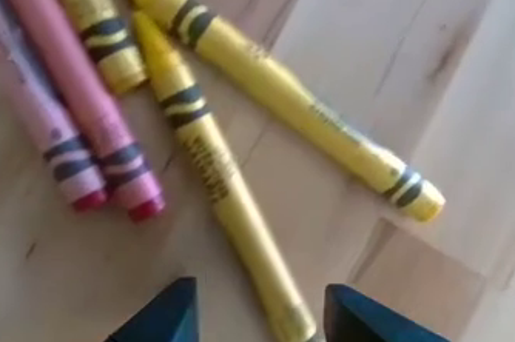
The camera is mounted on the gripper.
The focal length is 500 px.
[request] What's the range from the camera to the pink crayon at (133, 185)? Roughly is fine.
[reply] roughly 102mm
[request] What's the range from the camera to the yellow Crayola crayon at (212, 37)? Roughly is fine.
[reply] roughly 104mm
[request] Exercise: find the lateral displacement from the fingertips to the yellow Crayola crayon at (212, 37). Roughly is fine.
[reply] left 14mm
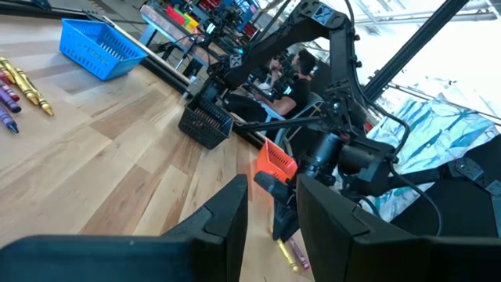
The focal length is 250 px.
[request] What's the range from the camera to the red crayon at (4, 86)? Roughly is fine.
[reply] roughly 304mm
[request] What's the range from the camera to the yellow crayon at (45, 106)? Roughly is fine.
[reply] roughly 324mm
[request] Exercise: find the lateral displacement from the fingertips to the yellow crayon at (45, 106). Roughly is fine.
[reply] left 278mm
